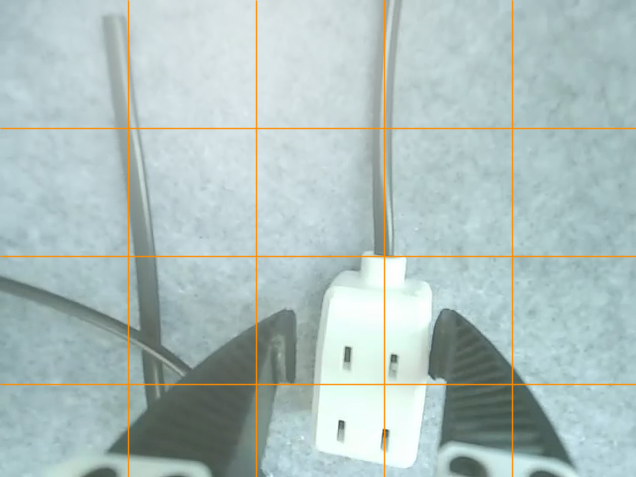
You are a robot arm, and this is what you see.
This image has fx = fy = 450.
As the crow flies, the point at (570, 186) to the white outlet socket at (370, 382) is 7.8 cm.
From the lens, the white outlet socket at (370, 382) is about 11.7 cm away.
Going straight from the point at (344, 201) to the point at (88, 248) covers 6.9 cm.
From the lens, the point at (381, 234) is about 12.4 cm away.
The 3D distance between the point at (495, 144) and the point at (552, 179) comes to 2.0 cm.
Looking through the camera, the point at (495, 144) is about 12.1 cm away.
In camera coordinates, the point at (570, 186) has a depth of 12.7 cm.
